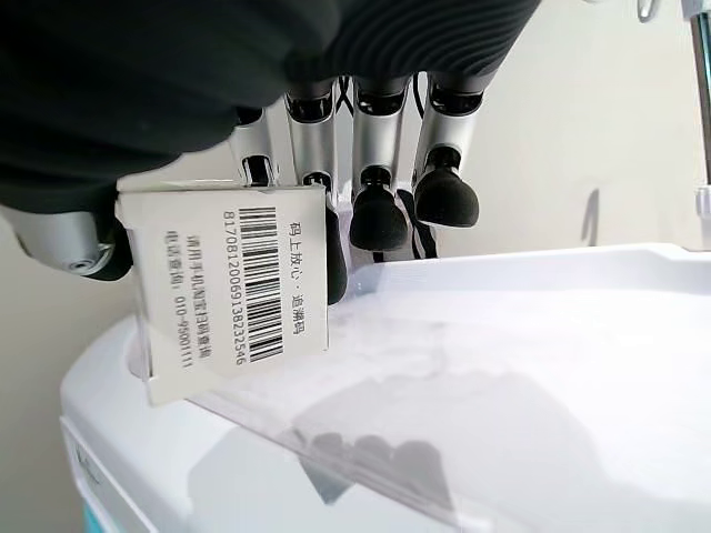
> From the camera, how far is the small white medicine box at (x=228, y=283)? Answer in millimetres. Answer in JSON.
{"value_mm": 81}
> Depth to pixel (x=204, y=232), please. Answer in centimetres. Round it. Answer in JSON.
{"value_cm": 8}
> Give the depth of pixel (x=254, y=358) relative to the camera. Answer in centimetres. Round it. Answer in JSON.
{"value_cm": 9}
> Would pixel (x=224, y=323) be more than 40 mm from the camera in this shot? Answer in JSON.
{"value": true}
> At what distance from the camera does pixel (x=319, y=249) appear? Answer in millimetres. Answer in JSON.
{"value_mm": 93}
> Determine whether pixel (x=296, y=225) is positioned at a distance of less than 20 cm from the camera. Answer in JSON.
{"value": true}
